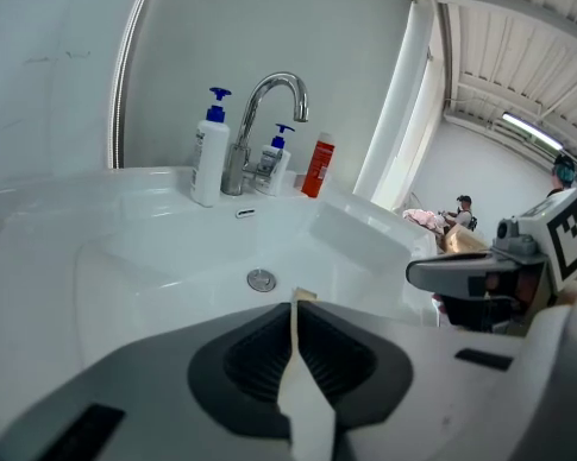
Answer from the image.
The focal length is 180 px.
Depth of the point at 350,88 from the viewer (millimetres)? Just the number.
764

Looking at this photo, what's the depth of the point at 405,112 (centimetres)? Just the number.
106.1

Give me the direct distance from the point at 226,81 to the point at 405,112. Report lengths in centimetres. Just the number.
135.8

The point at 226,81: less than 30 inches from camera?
yep

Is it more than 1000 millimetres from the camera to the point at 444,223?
yep

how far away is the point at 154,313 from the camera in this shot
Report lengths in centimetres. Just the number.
24.4

